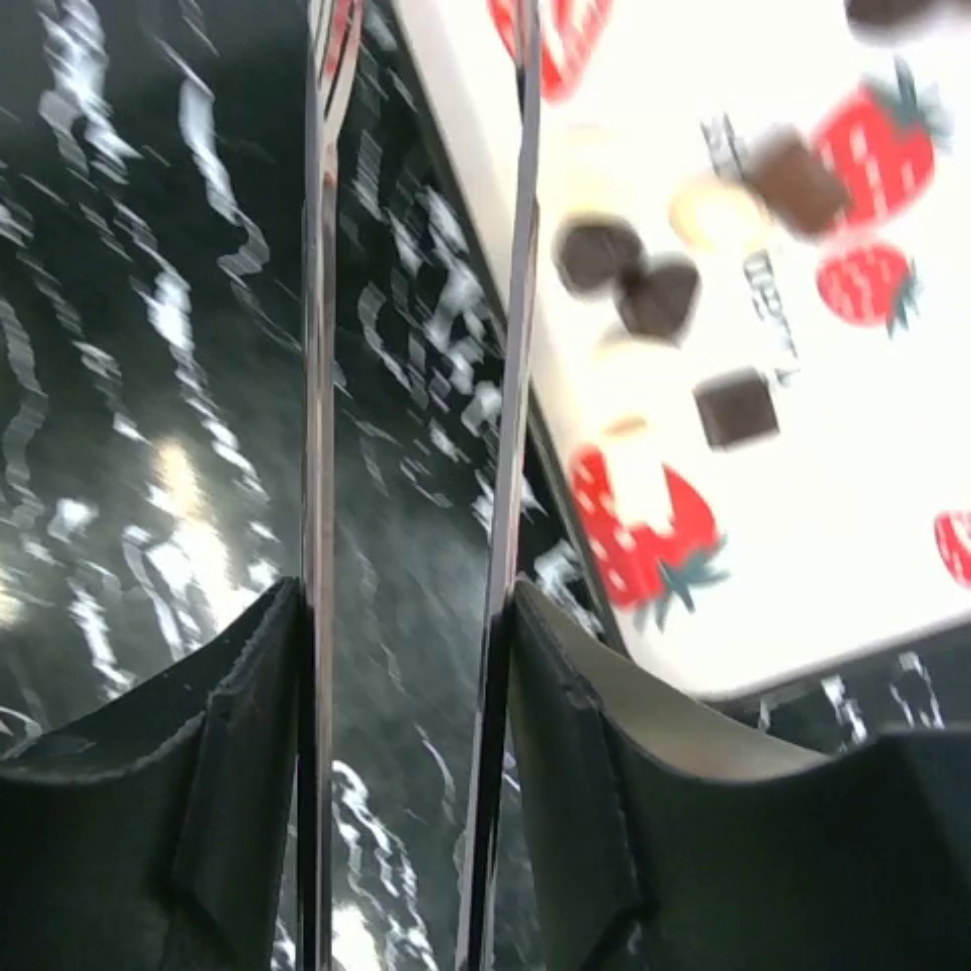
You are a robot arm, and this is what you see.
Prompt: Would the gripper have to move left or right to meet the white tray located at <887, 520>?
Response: Right

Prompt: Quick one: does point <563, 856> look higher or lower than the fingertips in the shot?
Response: Lower

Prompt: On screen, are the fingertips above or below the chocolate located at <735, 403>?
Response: Below

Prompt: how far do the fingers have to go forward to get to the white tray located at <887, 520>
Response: 0.121 metres

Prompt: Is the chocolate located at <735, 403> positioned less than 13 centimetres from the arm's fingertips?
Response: No

